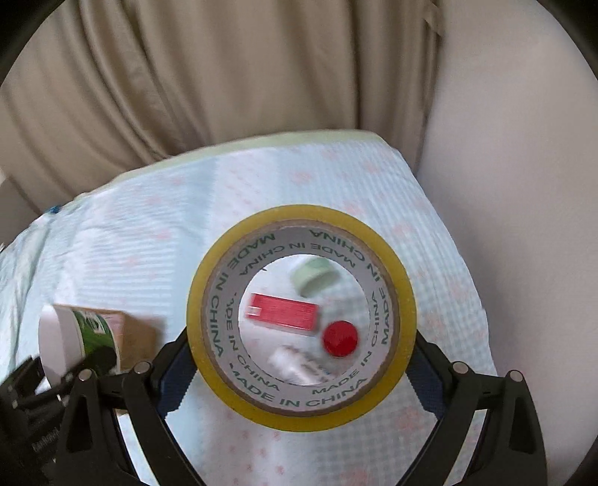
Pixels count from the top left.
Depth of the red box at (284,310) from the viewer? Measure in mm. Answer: 320 millimetres
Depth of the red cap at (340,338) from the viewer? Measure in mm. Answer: 289 millimetres
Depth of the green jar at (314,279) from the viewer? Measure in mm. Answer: 341 millimetres
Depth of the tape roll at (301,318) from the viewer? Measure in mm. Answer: 313 millimetres
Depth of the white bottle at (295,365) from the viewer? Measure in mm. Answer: 267 millimetres
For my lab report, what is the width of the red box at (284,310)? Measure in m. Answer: 0.042 metres
